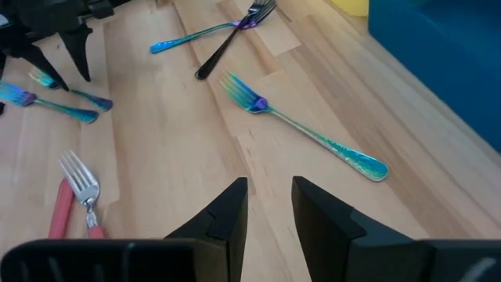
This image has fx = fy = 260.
The left/right displacement of the blue-teal fork located at <305, 130> relative to the tool tip is 0.049 metres right.
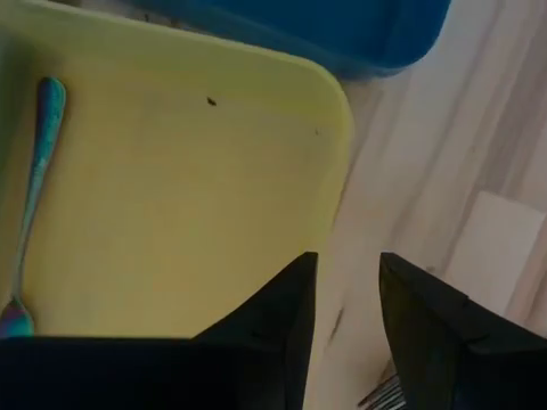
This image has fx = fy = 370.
The left/right displacement of the iridescent utensil located at <30, 205> relative to the tool tip is 0.170 metres left.
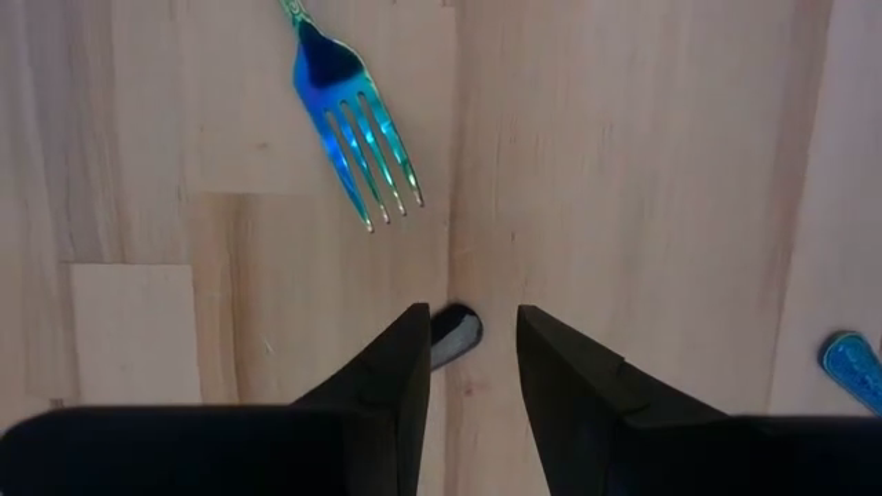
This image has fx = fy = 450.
The left/right displacement of the teal fork relative to the tool tip is 0.042 metres left.
